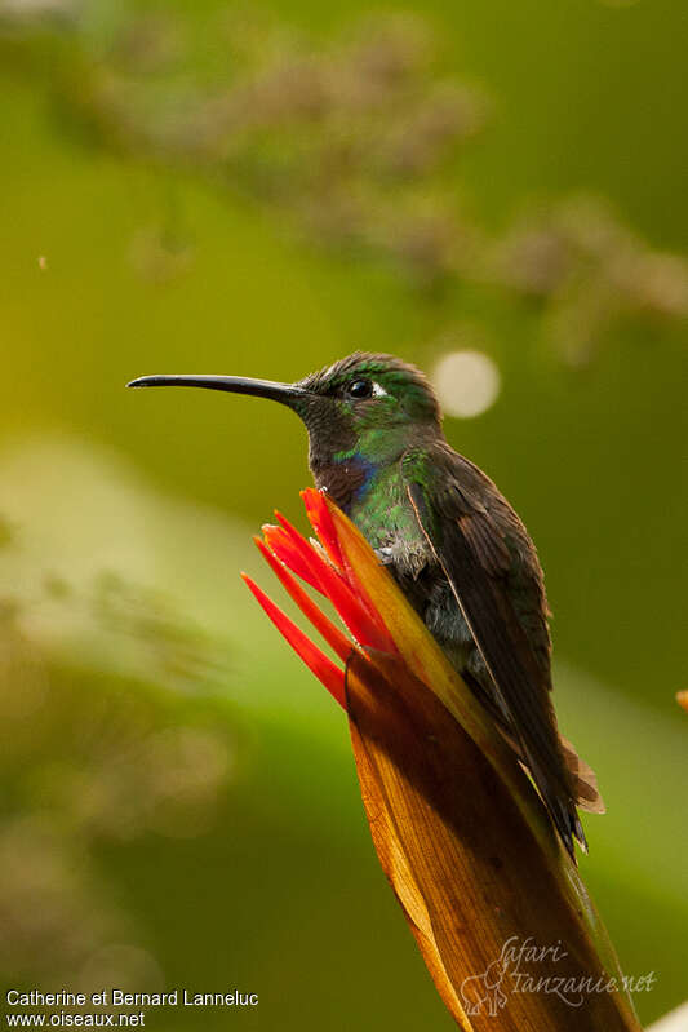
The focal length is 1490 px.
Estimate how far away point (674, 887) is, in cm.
33.9
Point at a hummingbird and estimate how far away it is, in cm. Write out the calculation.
Location: (438, 549)
Endpoints: (325, 367), (600, 809)
Apparent size = √((600 − 325)² + (809 − 367)²) = 521 px
Physical size ≈ 8.1 cm
Distance = focal length × physical size ÷ apparent size = 1490 × 8.1 ÷ 521 = 23.2 cm
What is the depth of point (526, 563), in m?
0.230
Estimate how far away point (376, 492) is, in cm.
24.5
